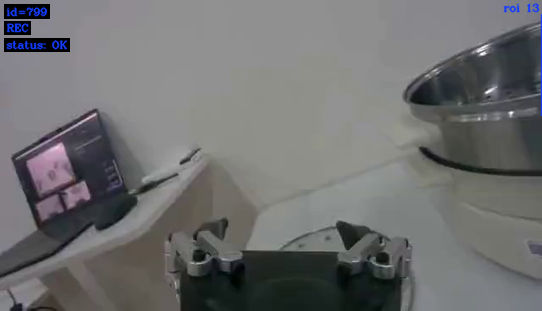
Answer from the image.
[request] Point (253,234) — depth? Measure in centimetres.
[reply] In this image, the depth of point (253,234) is roughly 70.5 centimeters.
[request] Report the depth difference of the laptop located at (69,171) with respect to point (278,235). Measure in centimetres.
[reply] From the viewpoint, the laptop located at (69,171) is farther than point (278,235) by approximately 19.4 centimeters.
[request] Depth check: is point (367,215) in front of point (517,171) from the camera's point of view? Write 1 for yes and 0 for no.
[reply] 0
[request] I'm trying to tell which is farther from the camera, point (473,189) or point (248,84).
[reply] In terms of distance to the camera, between point (473,189) and point (248,84) the larger belongs to point (248,84).
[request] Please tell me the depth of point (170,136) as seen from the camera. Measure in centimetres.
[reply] Seen from the camera, point (170,136) lies at a depth of 78.6 centimeters.
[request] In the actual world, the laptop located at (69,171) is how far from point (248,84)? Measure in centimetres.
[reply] A straight line from the laptop located at (69,171) to point (248,84) would be 61.5 centimeters long.
